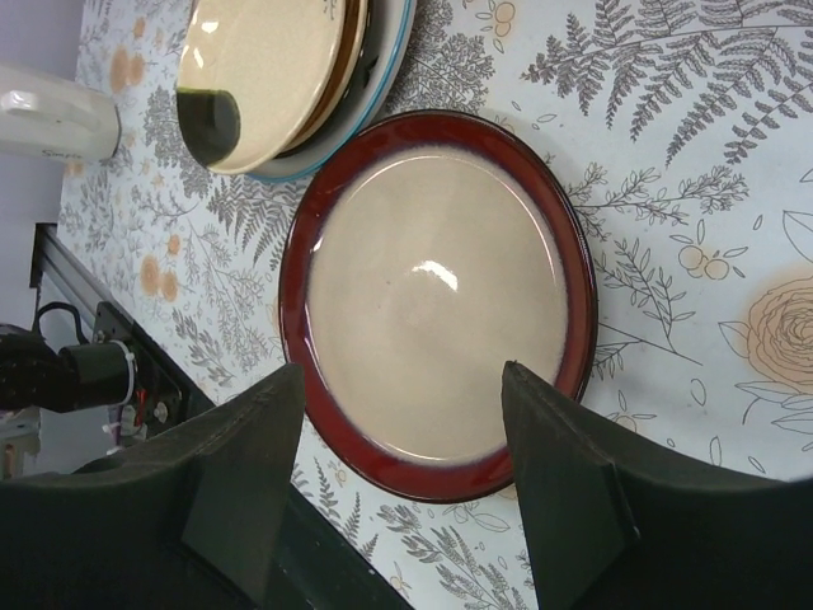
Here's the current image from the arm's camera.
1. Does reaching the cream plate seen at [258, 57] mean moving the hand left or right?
left
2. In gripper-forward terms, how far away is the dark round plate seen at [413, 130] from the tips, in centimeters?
15.6
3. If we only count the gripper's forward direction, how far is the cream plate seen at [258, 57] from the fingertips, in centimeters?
23.9
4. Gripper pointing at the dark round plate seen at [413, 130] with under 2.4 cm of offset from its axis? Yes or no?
yes
